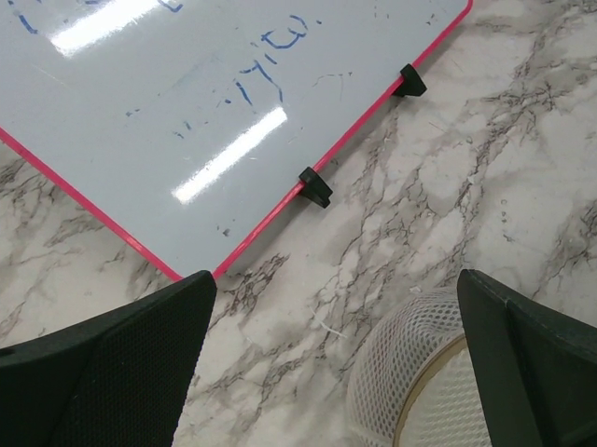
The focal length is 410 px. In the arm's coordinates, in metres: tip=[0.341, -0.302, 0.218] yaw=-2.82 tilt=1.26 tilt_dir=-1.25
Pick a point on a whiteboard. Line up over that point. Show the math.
Whiteboard: at (172, 101)
Spot straight below the gripper: (344, 340)
Error right in the picture ≈ -0.131 m
Error up in the picture ≈ 0.167 m
Picture right, in the arm's axes = (cos(yaw), sin(yaw)) = (cos(-2.82), sin(-2.82)) = (-0.949, -0.316)
Picture up, in the arm's axes = (-sin(yaw), cos(yaw)) = (0.316, -0.949)
Move = error right * picture right + error up * picture up = -0.131 * (-0.949, -0.316) + 0.167 * (0.316, -0.949) = (0.177, -0.117) m
Target = tip + move = (0.341, -0.302) + (0.177, -0.117) = (0.518, -0.419) m
Distance to move = sqrt(0.177^2 + (-0.117)^2) = 0.212 m
Lined up before the move (within 0.02 m)? 0.212 >= 0.02, so no
